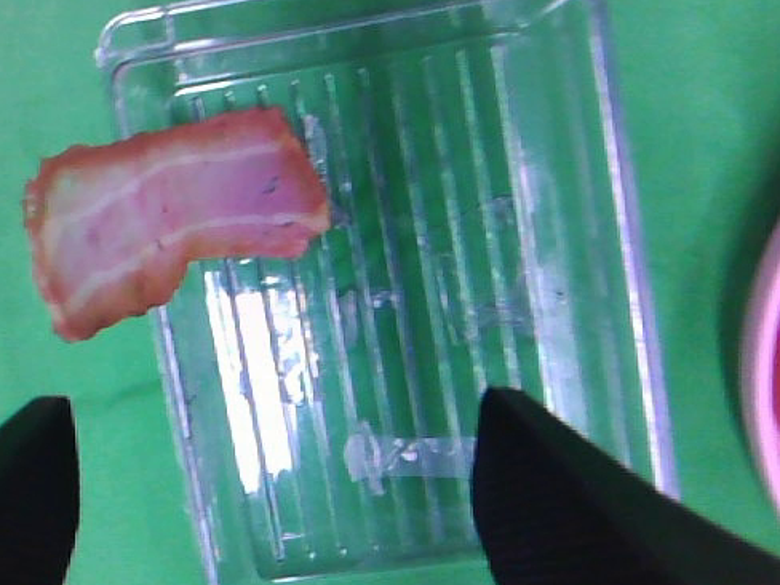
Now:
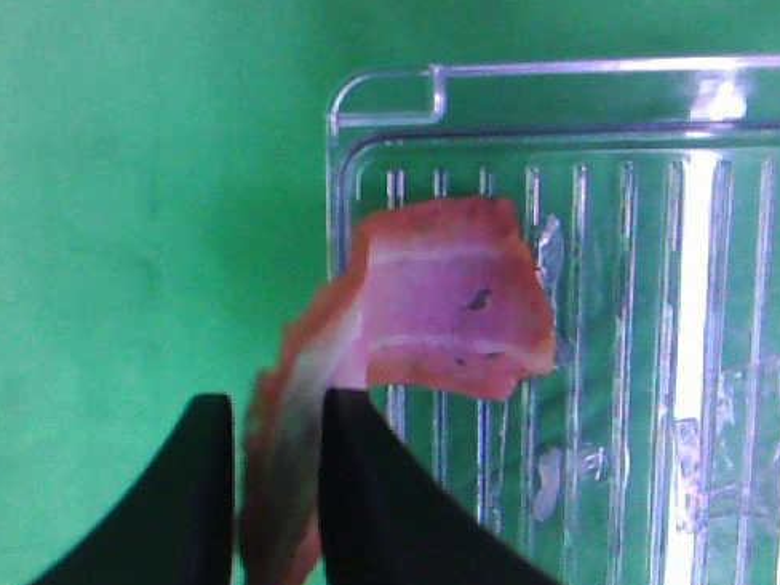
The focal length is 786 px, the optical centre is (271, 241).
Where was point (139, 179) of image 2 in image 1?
[10, 132]
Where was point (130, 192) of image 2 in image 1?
[5, 143]
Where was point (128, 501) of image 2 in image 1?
on the gripper
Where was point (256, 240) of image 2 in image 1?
hidden
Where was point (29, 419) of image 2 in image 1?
out of view
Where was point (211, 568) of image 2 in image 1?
on the gripper
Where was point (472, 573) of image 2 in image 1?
on the gripper
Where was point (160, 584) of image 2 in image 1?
on the gripper
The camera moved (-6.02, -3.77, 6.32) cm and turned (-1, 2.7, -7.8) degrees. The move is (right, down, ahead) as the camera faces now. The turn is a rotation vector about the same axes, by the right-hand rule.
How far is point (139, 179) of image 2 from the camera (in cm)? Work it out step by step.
Match in image 1: (10, 132)
Lens distortion: small
Without the rotation = (10, 132) rotated by (1, -2.7, 7.8) degrees = (-14, 78)
Parallax in x = -14 − 139 = -153 px
Pixels from centre = -14 − 271 = -285 px
Depth = (focal length × move right − pixels from centre × move ahead) / parallax = (786 × (-6.02) − (-285) × 6.32) / (-153) = (-4731.72 − (-1801.2)) / (-153) = -2930.52 / (-153) = 19.2 cm
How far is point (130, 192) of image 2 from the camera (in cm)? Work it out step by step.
Match in image 1: (5, 143)
Lens distortion: small
Without the rotation = (5, 143) rotated by (1, -2.7, 7.8) degrees = (-21, 89)
Parallax in x = -21 − 130 = -151 px
Pixels from centre = -21 − 271 = -292 px
Depth = (focal length × move right − pixels from centre × move ahead) / parallax = (786 × (-6.02) − (-292) × 6.32) / (-151) = (-4731.72 − (-1845.44)) / (-151) = -2886.28 / (-151) = 19.1 cm
